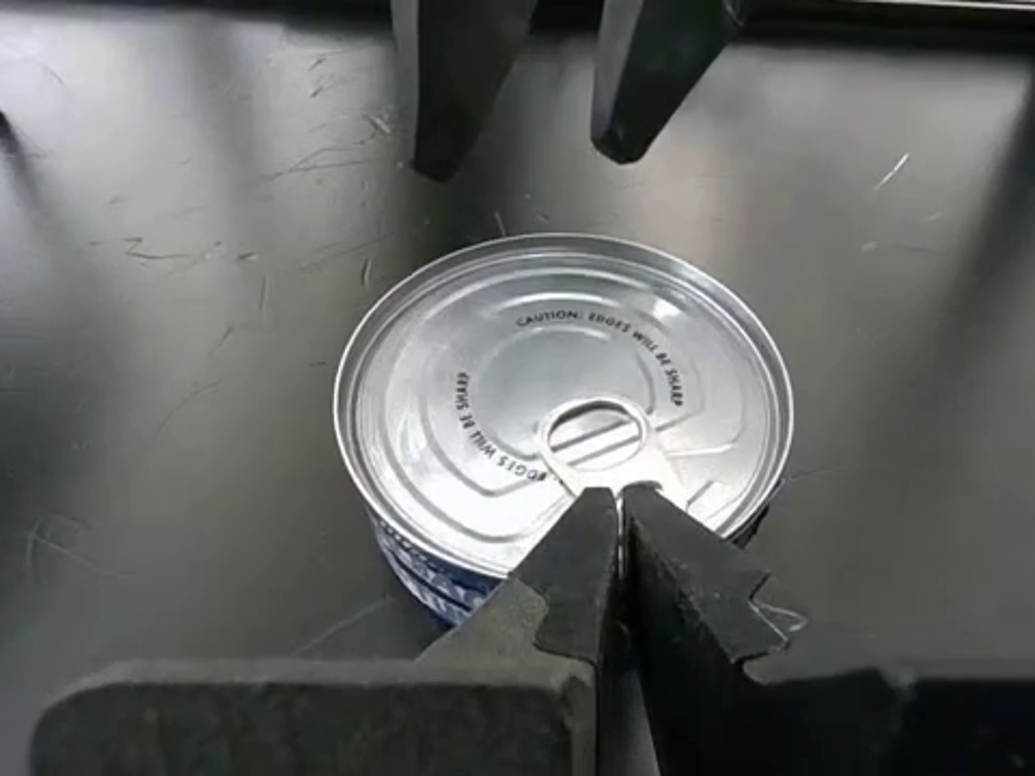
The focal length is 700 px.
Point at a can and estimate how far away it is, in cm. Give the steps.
Location: (561, 367)
Opposite edges: (348, 469), (773, 340)
Span in pixels = sqrt((773 - 348)**2 + (469 - 340)**2) = 444 px
Real span ~ 8.1 cm
Depth = focal length * real span / span in pixels = 700 * 8.1 / 444 = 12.8 cm
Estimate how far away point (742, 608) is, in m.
0.066
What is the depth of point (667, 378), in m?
0.128
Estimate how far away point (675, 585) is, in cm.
7.4
